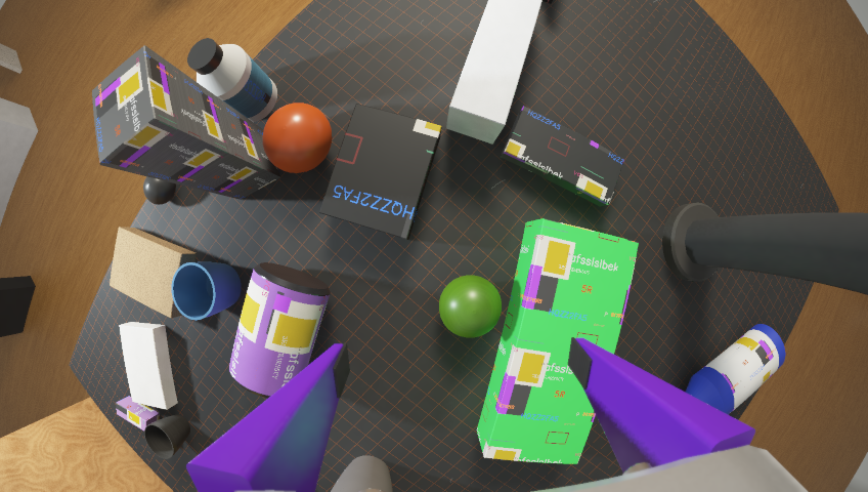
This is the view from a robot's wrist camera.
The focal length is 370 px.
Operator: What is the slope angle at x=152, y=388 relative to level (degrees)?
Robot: 0
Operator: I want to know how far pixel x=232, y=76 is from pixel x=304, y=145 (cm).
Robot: 9
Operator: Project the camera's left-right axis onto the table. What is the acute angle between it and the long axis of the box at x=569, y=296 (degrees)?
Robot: 78
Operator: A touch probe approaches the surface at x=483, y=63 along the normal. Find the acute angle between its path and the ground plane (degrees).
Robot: 90
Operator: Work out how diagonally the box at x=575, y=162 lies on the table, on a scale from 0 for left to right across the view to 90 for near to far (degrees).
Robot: 24
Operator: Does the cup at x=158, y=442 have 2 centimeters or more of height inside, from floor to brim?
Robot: yes
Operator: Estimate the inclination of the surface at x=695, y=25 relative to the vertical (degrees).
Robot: 90
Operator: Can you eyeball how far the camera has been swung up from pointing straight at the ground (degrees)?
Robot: 1
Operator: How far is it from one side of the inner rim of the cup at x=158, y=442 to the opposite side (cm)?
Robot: 4
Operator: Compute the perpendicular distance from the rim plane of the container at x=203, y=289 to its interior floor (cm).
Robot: 6
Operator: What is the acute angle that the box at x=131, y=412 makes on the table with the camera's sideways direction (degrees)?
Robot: 14
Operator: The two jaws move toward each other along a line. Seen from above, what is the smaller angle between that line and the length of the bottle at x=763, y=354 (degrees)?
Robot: 24
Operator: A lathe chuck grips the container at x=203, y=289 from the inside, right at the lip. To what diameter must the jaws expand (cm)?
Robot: 5
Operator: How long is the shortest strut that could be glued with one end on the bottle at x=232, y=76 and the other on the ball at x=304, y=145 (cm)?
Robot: 3
